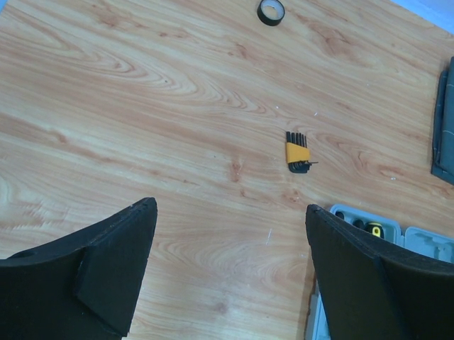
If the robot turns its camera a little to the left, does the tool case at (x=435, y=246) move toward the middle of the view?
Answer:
No.
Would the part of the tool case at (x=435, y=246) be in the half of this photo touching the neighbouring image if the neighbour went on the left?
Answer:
No.
